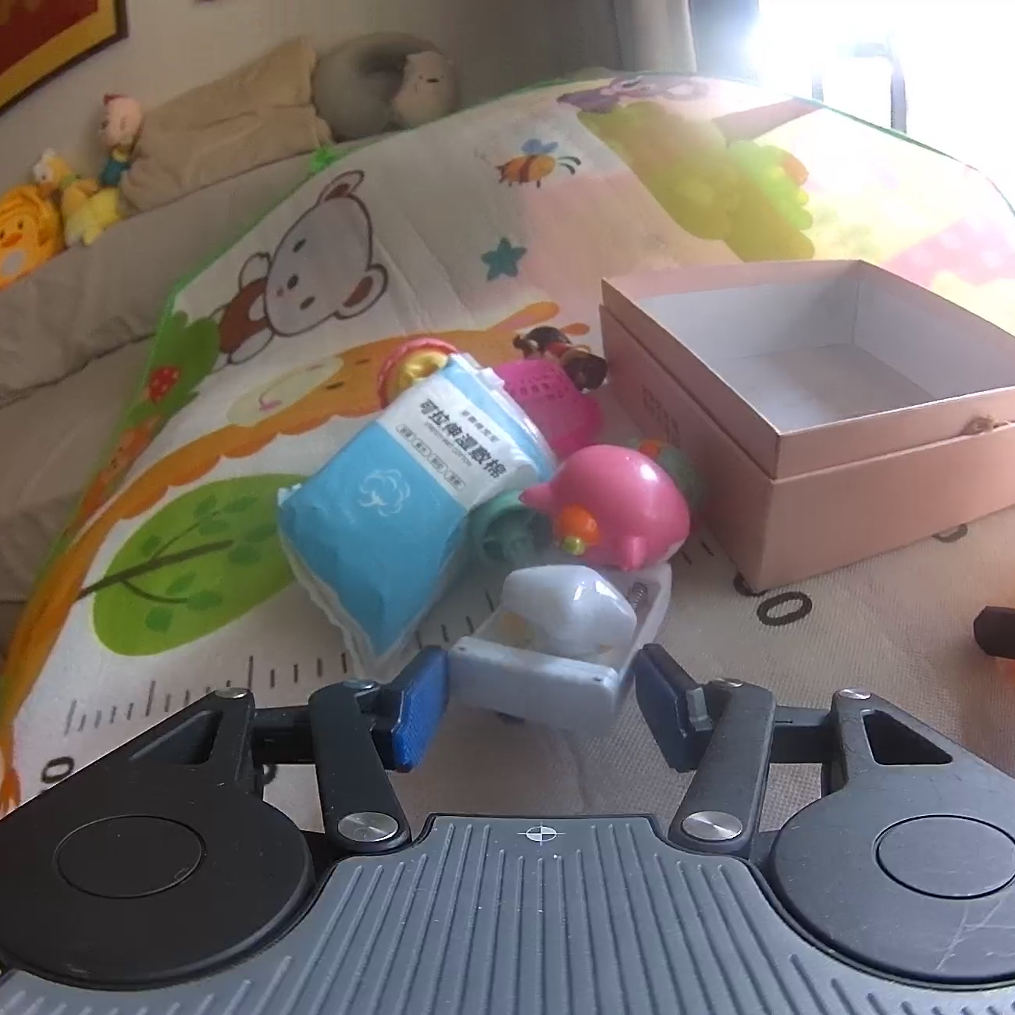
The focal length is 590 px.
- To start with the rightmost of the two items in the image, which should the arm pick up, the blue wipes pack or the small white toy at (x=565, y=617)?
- the small white toy
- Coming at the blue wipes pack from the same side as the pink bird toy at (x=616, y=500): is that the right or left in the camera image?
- right
